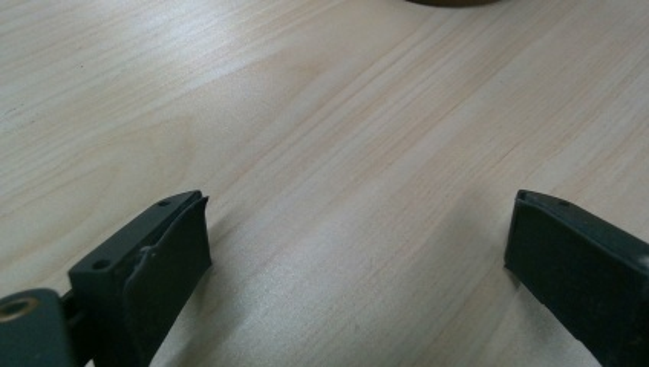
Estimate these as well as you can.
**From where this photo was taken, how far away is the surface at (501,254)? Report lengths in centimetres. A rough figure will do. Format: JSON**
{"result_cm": 10}

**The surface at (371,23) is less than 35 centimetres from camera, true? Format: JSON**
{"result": true}

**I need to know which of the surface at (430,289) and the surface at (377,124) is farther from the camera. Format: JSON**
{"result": "surface at (377,124)"}

